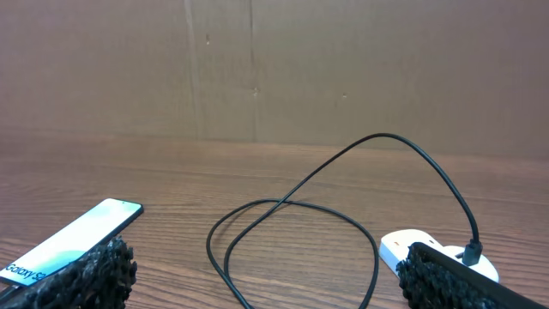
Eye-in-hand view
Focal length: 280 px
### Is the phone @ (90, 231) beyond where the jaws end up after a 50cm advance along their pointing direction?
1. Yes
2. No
2.

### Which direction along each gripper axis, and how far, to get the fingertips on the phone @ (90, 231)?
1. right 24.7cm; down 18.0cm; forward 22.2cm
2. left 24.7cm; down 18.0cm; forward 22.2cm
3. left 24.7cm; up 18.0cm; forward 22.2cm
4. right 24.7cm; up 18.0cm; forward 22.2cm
2.

